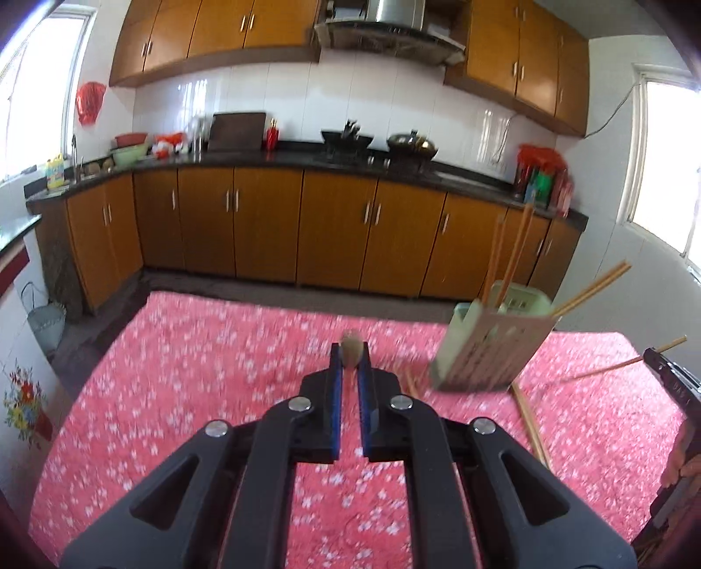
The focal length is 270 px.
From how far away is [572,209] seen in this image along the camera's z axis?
1.449m

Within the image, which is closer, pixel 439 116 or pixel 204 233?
pixel 204 233

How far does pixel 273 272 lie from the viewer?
1.527m

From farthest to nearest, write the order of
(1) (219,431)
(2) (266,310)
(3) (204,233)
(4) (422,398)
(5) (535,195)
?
1. (5) (535,195)
2. (3) (204,233)
3. (2) (266,310)
4. (4) (422,398)
5. (1) (219,431)

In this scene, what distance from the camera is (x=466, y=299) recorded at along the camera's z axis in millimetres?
1647

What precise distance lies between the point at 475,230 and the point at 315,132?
1.215 metres

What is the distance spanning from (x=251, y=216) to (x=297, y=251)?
32.2 centimetres

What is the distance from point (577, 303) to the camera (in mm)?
226

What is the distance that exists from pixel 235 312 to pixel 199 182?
1220 mm

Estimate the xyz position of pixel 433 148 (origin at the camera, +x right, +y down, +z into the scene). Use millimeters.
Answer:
(488, -800, 1366)

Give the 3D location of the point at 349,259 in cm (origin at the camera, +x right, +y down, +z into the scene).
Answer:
(0.5, -14.5, 149.3)

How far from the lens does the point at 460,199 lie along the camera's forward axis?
1.307 metres

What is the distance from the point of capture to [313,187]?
1282mm

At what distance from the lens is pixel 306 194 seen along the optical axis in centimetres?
129.5

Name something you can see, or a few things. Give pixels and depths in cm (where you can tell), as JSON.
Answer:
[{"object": "wooden chopstick seen end-on", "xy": [352, 347]}, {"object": "perforated utensil holder", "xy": [493, 346], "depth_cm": 27.3}, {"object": "pink floral tablecloth", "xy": [197, 372], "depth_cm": 28.3}, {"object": "stove", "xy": [409, 165], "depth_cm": 144.1}]

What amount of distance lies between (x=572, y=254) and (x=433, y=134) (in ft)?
4.376

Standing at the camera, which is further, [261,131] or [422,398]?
[261,131]

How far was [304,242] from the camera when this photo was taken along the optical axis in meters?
1.434
